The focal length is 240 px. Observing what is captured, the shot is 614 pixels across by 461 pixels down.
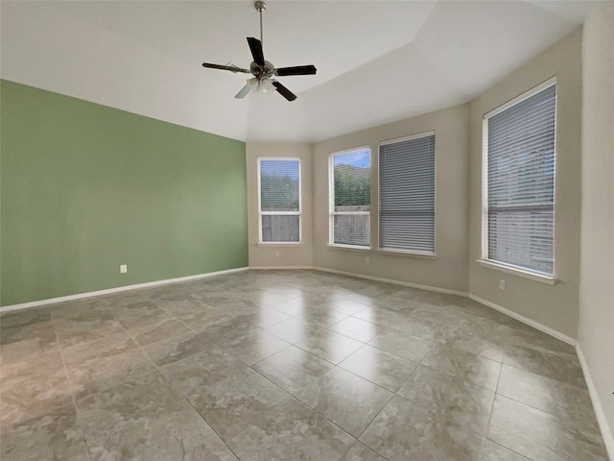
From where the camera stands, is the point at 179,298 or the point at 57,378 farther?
the point at 179,298

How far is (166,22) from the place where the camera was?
2.70 metres

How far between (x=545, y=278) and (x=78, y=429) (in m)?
3.88

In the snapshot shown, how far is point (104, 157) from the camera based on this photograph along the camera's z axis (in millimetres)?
3811

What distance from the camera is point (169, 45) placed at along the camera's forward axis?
3068 millimetres

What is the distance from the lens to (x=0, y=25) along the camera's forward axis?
102 inches

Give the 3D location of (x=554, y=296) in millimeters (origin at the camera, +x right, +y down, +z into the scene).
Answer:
(2438, 648, 2414)

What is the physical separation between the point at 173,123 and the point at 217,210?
1777 millimetres

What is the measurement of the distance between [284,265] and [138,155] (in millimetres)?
3493

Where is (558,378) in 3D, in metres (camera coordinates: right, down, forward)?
(1.85, 1.09, 1.79)

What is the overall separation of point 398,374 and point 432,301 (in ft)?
6.35

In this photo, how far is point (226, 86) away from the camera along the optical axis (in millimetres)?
4047

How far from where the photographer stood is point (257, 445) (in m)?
1.28

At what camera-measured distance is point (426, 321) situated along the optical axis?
2.81 m

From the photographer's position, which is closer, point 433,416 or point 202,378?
point 433,416

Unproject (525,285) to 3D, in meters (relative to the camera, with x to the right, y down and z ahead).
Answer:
(2.43, 0.61, 2.72)

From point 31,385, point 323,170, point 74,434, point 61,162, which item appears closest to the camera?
point 74,434

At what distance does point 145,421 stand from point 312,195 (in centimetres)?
468

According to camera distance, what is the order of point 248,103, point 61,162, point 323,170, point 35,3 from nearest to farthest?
point 35,3 < point 61,162 < point 248,103 < point 323,170

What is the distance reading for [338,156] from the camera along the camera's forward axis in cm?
521

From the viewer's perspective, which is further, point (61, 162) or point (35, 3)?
point (61, 162)

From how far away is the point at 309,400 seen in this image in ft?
5.22

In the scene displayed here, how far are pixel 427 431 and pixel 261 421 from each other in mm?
938
